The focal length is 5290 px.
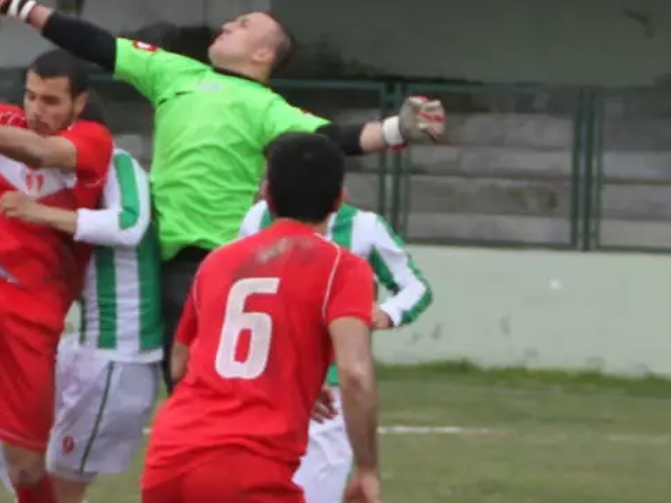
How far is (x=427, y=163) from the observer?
49657 millimetres

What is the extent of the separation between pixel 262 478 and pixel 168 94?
22.0ft

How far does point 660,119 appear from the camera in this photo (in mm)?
48443

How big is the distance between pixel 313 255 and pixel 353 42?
4731 centimetres

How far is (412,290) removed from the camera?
64.2ft

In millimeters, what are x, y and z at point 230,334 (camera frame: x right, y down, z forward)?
(-270, 213, 13663)

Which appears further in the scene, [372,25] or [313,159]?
[372,25]

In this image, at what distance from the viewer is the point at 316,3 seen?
61343 millimetres

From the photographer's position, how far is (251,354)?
13626mm

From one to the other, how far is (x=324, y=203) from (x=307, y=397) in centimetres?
53

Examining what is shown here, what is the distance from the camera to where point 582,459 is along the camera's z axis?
1304 inches

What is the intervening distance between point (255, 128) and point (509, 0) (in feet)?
130

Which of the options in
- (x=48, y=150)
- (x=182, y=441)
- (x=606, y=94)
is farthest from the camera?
(x=606, y=94)

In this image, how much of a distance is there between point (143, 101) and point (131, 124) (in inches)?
13.2

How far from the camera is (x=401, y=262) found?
19724 mm

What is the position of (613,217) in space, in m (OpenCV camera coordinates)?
(2.49, -0.31, 47.52)

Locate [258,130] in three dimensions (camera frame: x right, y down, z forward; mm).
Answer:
(-287, -452, 19712)

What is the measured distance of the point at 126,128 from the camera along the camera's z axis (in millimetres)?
54307

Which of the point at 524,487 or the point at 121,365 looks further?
the point at 524,487

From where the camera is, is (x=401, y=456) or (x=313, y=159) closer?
(x=313, y=159)

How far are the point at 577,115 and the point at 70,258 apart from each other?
3008 centimetres

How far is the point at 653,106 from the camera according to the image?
4844 centimetres

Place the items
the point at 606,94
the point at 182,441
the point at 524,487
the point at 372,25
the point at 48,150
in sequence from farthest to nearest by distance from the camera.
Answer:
the point at 372,25 > the point at 606,94 > the point at 524,487 > the point at 48,150 > the point at 182,441
